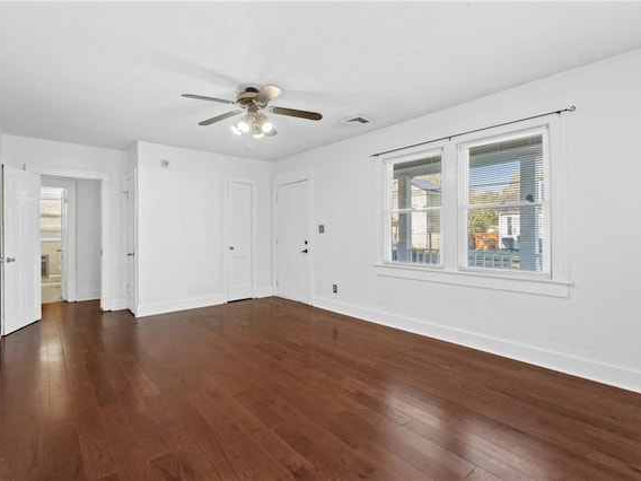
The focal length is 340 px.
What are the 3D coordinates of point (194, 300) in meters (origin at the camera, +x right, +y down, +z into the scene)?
(-2.03, 0.97, 5.49)

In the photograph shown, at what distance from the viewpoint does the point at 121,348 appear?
3.60 metres

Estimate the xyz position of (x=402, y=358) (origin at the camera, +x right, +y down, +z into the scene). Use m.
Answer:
(0.79, 1.14, 3.32)

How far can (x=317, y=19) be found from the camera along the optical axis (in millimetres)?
2205

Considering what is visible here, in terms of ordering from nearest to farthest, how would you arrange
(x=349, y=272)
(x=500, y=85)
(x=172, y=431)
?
(x=172, y=431) → (x=500, y=85) → (x=349, y=272)

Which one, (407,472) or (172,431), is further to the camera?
(172,431)

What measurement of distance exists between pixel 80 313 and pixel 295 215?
12.2ft

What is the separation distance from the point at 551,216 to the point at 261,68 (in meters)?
2.82

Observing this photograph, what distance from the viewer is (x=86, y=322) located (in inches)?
185

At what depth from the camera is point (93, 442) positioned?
1.98m

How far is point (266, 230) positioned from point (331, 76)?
3.86 meters

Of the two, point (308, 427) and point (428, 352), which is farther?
point (428, 352)

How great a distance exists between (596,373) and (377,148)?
326cm

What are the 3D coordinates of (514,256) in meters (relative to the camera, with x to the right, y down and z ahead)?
(1.91, 0.16, 3.43)

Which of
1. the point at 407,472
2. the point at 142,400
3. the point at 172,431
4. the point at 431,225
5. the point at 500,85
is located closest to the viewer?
the point at 407,472

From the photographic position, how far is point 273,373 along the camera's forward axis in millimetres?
2969

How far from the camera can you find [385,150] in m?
4.49

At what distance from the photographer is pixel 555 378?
9.45 feet

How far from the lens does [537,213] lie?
3251 mm

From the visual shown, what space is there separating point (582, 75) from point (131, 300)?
19.9 ft

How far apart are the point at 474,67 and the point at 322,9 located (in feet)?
4.85

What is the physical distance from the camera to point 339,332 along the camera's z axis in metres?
4.18

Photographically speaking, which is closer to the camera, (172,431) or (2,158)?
(172,431)
